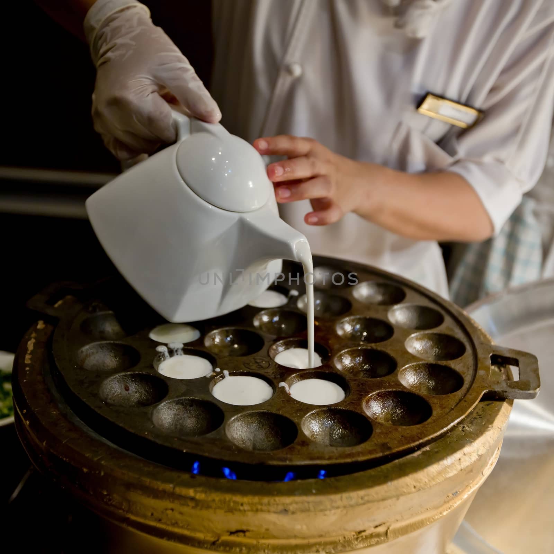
Question: From this vantage point, how far off is the white ceramic teapot?
a: 1227 mm
b: 420 mm
c: 601 mm
d: 859 mm
Answer: c

Question: Quick check: how far is the white ceramic teapot at [194, 224] from the teapot lid at [223, 168]?
a: 25 mm
b: 47 mm
Answer: b

Question: Determine whether point [327, 457] is positioned farther from the camera than point [532, 366].
a: Yes
b: No
Answer: b

Question: Verify: the rusty metal pan surface at [356, 346] has smaller depth from the camera than point [45, 32].
a: No
b: Yes
Answer: b

